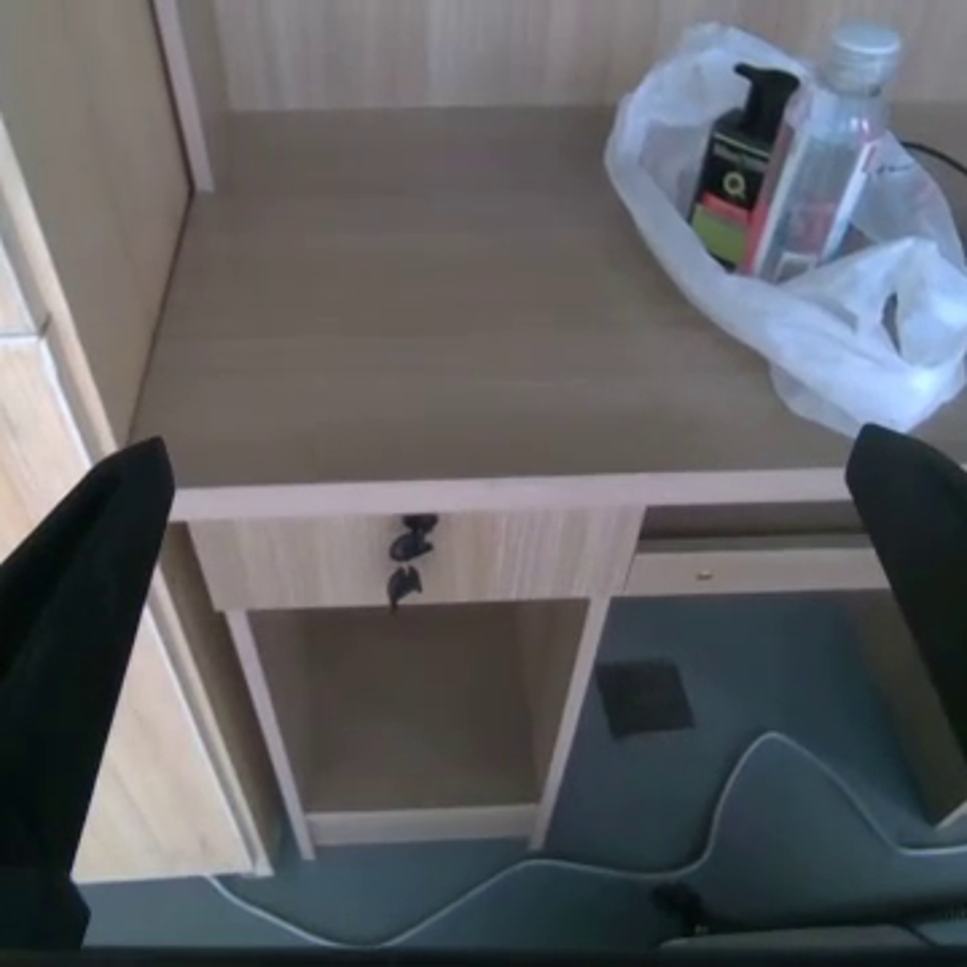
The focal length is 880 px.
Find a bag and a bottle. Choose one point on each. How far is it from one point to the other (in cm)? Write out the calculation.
Bag: pixel (858, 377), depth ≈ 52.2 cm
Bottle: pixel (839, 116), depth ≈ 49.5 cm
Offset across the image ≈ 14.6 cm
Depth offset = 52.2 − 49.5 = 2.7 cm
Distance = √(offset across the image² + depth offset²) = √(14.6² + 2.7²) = 14.8 cm
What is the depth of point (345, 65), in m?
0.761
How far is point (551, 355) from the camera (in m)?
0.591
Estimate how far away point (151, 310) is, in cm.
59.2
